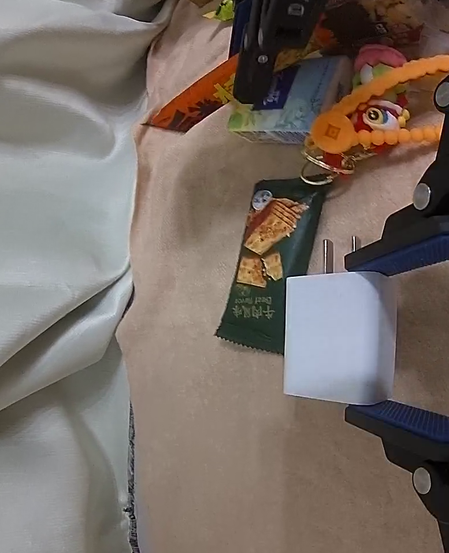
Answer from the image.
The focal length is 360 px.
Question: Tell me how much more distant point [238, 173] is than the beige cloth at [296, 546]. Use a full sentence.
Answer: Relative to the camera, point [238, 173] is deeper than the beige cloth at [296, 546] by 8.0cm.

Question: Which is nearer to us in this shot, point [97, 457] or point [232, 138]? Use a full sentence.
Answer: When point [97, 457] and point [232, 138] are compared by distance to the camera, the closer is point [232, 138].

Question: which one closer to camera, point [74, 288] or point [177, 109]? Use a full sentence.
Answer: Looking at point [74, 288] and point [177, 109], the camera sits closer to point [177, 109].

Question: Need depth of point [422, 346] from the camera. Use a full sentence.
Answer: The camera sees point [422, 346] at a depth of 12.9cm.

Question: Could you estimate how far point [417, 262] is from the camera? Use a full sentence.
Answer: Seen from the camera, point [417, 262] lies at a depth of 9.0cm.

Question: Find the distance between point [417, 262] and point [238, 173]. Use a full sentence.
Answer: In the real scene, point [417, 262] and point [238, 173] are separated by 16.0cm, point to point.

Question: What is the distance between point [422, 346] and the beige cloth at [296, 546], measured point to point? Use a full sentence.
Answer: In the real scene, point [422, 346] and the beige cloth at [296, 546] are separated by 12.9cm, point to point.

